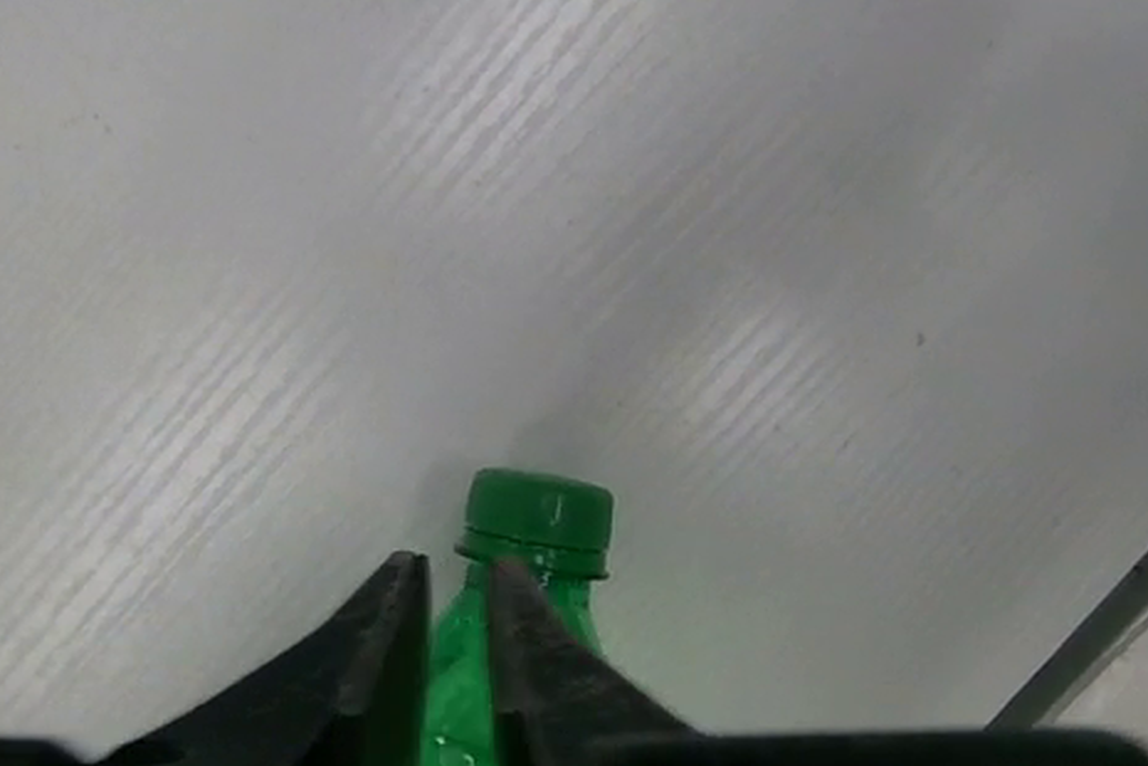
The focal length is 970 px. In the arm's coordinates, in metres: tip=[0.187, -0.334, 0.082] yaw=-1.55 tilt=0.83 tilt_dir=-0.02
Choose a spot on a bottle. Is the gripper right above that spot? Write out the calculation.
Bottle: at (541, 520)
Spot straight below the gripper: (447, 511)
Gap right in the picture ≈ 0.019 m
Gap up in the picture ≈ 0.002 m
Picture right, in the arm's axes = (cos(yaw), sin(yaw)) = (cos(-1.55), sin(-1.55)) = (0.021, -1.000)
Picture up, in the arm's axes = (-sin(yaw), cos(yaw)) = (1.000, 0.021)
Move = gap right × picture right + gap up × picture up = 0.019 × (0.021, -1.000) + 0.002 × (1.000, 0.021) = (0.002, -0.019) m
New position = tip + move = (0.187, -0.334) + (0.002, -0.019) = (0.189, -0.353) m
Length of the move = √(0.002² + (-0.019)²) = 0.019 m
Lined up (within 0.02 m)? 0.019 < 0.02, so yes
